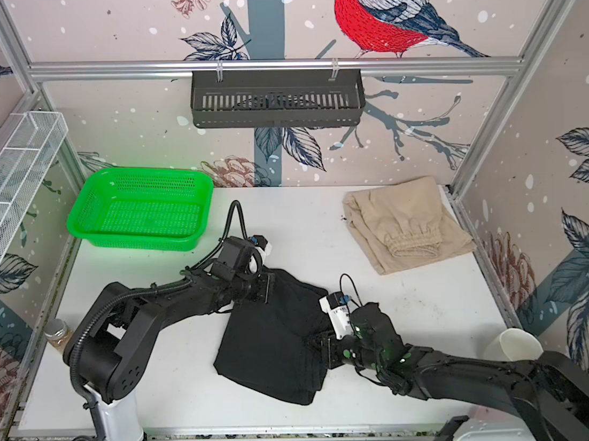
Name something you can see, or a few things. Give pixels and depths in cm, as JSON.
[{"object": "black shorts", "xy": [274, 348], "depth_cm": 87.9}, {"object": "beige drawstring shorts", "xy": [399, 225], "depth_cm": 107.7}, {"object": "horizontal aluminium rail", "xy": [410, 67], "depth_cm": 92.2}, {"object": "black hanging slotted basket", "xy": [241, 98], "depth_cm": 107.4}, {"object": "green plastic perforated basket", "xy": [134, 209], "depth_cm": 119.0}]
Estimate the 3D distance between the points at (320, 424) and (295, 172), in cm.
71.3
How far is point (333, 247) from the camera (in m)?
1.095
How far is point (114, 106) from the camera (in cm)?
104.4
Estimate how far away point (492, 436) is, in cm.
56.9
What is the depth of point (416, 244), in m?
1.051
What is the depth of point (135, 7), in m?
0.864
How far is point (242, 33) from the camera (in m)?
0.912
